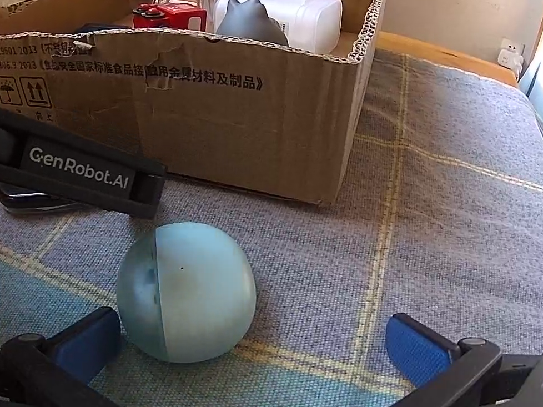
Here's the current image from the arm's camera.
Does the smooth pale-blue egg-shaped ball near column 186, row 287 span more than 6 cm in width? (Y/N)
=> N
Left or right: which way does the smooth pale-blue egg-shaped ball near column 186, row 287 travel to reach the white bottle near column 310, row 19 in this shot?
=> right
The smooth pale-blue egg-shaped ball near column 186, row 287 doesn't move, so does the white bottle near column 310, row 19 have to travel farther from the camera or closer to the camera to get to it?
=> closer
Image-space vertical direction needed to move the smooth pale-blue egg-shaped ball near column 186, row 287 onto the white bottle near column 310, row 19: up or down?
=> up
